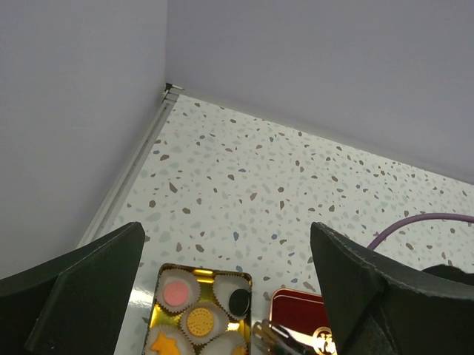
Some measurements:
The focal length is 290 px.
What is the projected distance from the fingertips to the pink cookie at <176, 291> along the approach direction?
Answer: Something like 118 mm.
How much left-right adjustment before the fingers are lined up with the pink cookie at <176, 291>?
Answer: For the pink cookie at <176, 291>: 110 mm left.
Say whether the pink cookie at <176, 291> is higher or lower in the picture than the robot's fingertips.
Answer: The pink cookie at <176, 291> is lower in the picture.
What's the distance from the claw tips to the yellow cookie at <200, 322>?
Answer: I'd put it at 424 mm.
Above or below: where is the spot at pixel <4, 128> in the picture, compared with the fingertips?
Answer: In the picture, the spot at pixel <4, 128> is above the fingertips.
